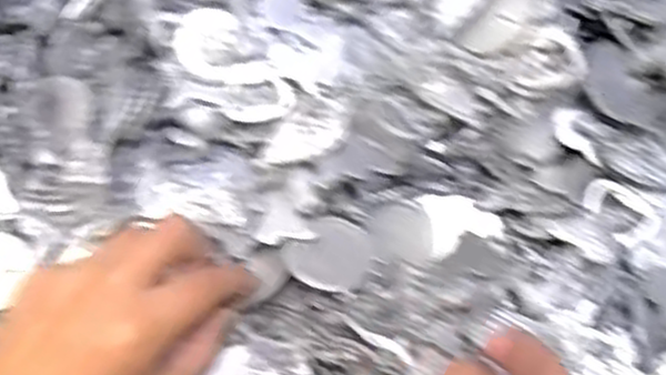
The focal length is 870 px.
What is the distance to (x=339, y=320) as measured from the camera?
1.247ft

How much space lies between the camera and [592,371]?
363 millimetres

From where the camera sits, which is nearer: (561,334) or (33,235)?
(561,334)

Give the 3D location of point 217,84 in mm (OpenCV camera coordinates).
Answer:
(-54, -47, 403)

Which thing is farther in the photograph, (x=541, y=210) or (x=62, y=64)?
(x=62, y=64)

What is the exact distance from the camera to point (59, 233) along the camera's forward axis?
411 mm

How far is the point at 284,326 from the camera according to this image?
0.391 meters

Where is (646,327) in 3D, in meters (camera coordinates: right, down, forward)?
(0.136, 0.061, 0.378)

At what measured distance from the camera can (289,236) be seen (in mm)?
390

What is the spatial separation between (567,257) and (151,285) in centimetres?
17.7

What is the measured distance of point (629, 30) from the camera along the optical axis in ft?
1.286

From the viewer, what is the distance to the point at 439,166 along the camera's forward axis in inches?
16.20

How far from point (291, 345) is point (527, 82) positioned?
0.155 m

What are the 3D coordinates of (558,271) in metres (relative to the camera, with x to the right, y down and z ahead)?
(0.099, 0.037, 0.383)

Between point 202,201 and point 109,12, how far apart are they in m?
0.119

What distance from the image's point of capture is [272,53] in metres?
0.406

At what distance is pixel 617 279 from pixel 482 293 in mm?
60

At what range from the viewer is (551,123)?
1.302 ft

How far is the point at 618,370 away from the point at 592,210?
69 mm

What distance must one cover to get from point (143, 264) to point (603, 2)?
0.227 meters
